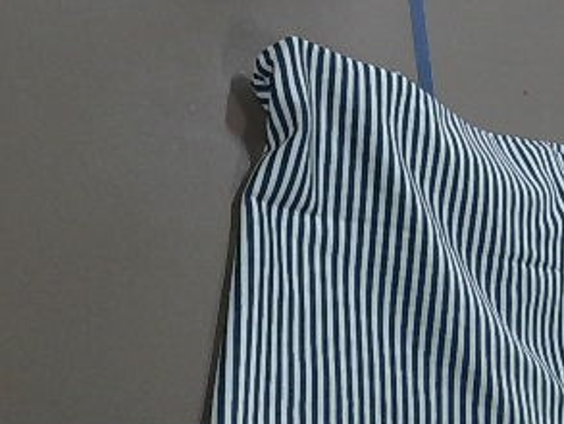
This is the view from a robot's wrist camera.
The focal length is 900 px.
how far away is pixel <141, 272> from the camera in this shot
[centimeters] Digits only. 38
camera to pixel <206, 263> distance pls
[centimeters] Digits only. 40
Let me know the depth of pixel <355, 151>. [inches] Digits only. 17
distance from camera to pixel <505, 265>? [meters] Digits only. 0.48
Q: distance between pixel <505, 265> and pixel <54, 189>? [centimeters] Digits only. 24
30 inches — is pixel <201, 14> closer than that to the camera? yes
